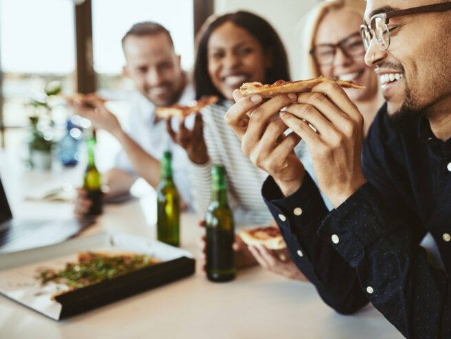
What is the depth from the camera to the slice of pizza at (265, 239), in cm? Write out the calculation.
Opposite edges: (240, 238), (282, 236)
True size across the line of sight ≈ 11.6 cm
Apparent size = √((282 − 240)² + (238 − 236)²) = 42 px
Focal length ≈ 500 px
Depth = focal length × true size ÷ apparent size = 500 × 11.6 ÷ 42 = 138.1 cm
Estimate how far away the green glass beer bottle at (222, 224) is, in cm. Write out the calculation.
Opposite edges: (219, 164), (220, 282)
True size across the line of sight ≈ 30.7 cm
Apparent size = √((220 − 219)² + (282 − 164)²) = 118 px
Depth = focal length × true size ÷ apparent size = 500 × 30.7 ÷ 118 = 130.1 cm
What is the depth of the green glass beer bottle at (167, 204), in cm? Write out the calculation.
Opposite edges: (169, 151), (168, 244)
True size across the line of sight ≈ 30.5 cm
Apparent size = √((169 − 168)² + (244 − 151)²) = 93 px
Depth = focal length × true size ÷ apparent size = 500 × 30.5 ÷ 93 = 164.0 cm
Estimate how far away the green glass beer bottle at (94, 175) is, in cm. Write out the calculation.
Opposite edges: (88, 138), (98, 215)
True size across the line of sight ≈ 31.4 cm
Apparent size = √((98 − 88)² + (215 − 138)²) = 78 px
Depth = focal length × true size ÷ apparent size = 500 × 31.4 ÷ 78 = 201.3 cm
